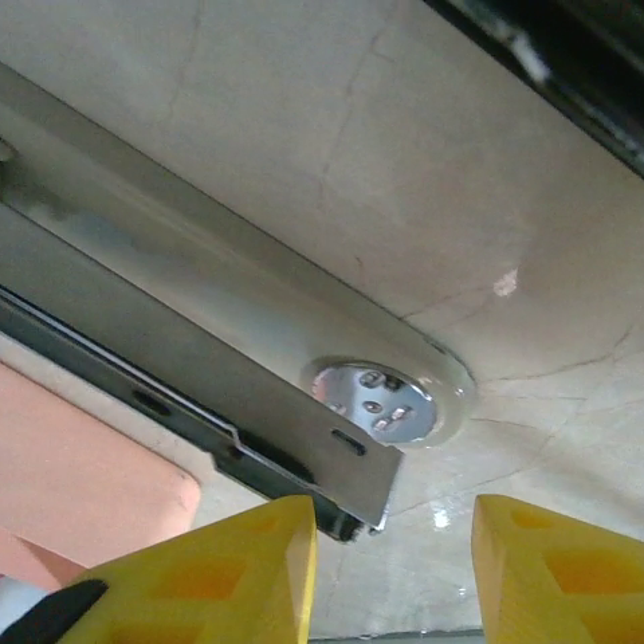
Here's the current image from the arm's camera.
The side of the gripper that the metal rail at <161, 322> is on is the left.
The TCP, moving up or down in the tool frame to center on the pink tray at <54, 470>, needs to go 1.9 in down.
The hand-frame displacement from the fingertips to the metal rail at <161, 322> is 1.6 in to the left, 1.3 in up and 0.5 in forward.
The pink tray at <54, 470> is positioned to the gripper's left.
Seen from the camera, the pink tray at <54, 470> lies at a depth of 6.8 in.
